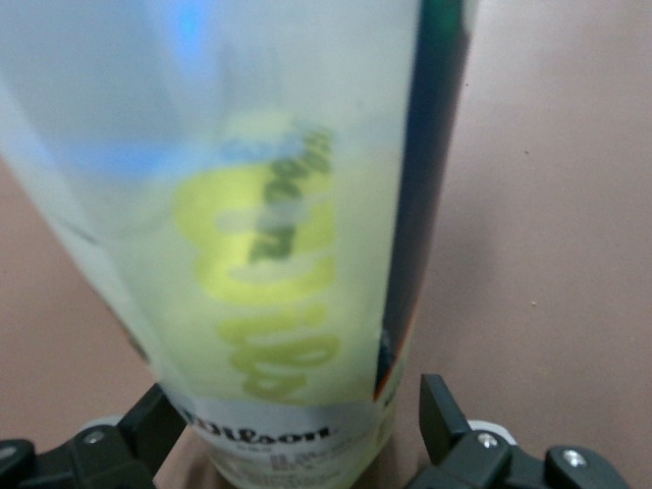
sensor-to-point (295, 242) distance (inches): 3.3
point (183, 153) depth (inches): 2.9
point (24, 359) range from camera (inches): 7.8
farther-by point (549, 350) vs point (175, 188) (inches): 4.7
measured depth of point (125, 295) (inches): 3.5
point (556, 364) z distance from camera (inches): 7.5
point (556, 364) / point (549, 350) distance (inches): 0.3
